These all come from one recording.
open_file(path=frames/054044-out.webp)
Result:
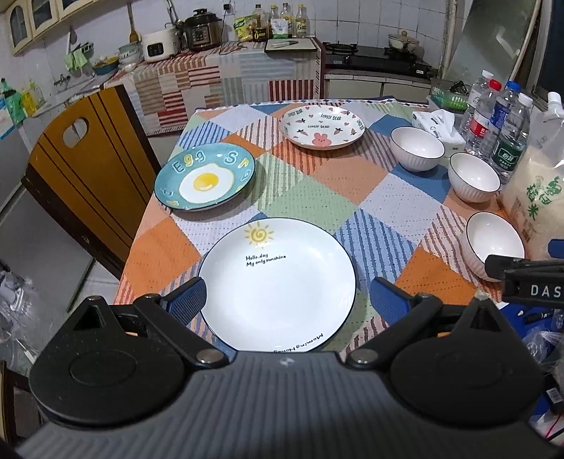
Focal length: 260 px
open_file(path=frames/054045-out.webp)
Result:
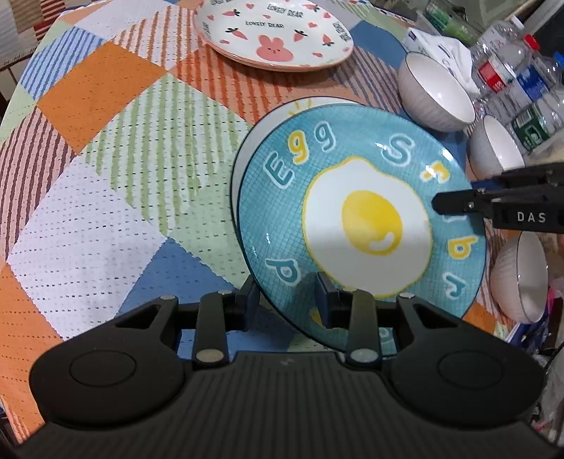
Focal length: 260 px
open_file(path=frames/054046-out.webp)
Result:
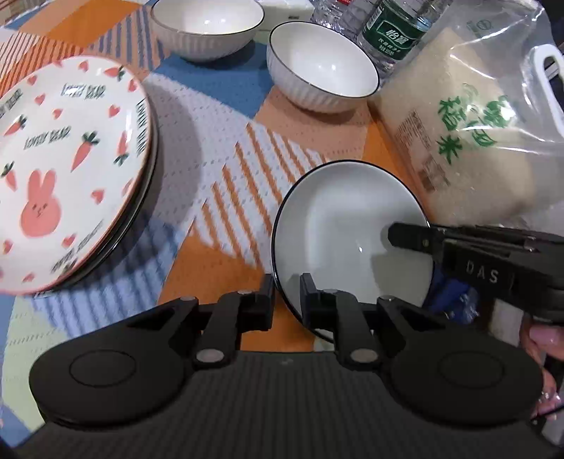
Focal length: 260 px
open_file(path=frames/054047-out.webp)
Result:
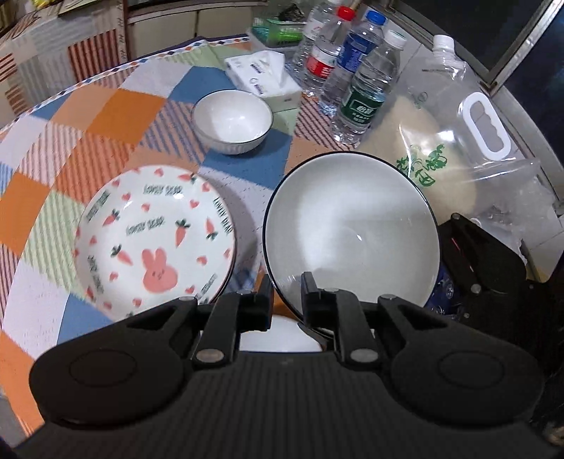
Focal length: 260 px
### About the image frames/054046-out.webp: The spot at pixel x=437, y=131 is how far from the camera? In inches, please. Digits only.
8.0

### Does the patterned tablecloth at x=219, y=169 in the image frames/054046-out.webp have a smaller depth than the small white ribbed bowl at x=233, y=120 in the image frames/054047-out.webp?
Yes

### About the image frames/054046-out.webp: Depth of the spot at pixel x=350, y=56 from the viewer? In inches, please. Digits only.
9.9

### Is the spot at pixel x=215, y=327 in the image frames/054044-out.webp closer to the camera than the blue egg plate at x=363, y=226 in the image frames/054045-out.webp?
No

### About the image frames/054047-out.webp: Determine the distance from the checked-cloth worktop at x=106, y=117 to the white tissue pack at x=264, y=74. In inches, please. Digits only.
12.0

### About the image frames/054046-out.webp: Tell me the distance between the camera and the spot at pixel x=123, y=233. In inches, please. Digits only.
5.7

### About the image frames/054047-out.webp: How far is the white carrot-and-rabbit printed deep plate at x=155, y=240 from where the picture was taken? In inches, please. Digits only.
11.6

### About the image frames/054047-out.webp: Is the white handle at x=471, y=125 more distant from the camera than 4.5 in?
Yes

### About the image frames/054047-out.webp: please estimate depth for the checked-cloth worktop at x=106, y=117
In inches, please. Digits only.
14.7

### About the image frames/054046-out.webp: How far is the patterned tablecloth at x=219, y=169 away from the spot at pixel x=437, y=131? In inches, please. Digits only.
7.8

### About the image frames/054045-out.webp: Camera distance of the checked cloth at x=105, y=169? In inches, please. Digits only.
7.1

